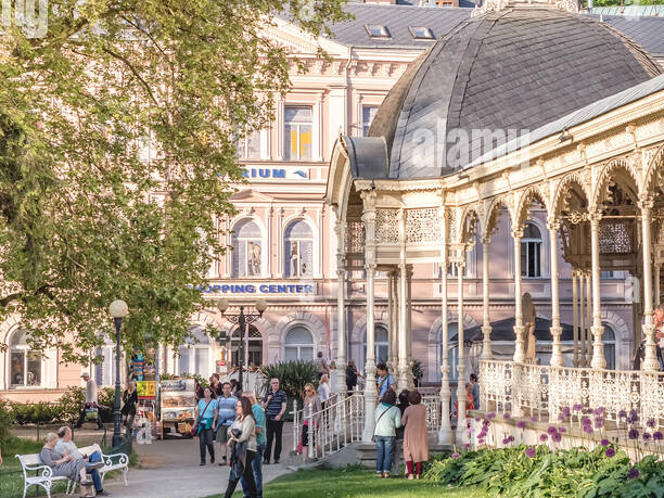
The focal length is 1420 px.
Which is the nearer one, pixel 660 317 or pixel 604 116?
pixel 604 116

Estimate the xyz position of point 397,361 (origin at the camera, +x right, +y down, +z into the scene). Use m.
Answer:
(1.22, 2.09, 26.45)

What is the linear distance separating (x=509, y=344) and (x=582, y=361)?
19.0 m

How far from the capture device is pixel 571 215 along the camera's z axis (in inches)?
933

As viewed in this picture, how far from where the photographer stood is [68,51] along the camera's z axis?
2917cm

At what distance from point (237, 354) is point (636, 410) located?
36.2 meters

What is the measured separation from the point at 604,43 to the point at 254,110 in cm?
720

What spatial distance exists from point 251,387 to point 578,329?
18.9 m

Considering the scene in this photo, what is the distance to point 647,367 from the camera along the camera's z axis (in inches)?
708

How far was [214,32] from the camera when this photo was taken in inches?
1077

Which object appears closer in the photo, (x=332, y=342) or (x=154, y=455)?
(x=154, y=455)

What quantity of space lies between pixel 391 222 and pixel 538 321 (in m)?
22.3

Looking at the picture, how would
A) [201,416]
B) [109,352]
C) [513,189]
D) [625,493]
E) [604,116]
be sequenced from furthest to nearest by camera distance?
[109,352] → [201,416] → [513,189] → [604,116] → [625,493]

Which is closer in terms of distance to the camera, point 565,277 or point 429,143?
point 429,143

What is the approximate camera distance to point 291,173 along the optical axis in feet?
182

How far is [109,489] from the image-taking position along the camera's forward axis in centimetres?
2434

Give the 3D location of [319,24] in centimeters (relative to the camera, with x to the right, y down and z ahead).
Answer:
(-26, -474, 3007)

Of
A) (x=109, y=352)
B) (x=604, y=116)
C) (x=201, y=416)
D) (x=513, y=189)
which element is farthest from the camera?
(x=109, y=352)

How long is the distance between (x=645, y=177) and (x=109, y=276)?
11479 millimetres

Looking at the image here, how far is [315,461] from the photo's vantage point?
26475mm

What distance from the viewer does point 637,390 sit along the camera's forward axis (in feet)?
59.9

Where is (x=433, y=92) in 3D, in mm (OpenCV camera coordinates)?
(1927, -2975, 26995)

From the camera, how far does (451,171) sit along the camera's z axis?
2586 centimetres
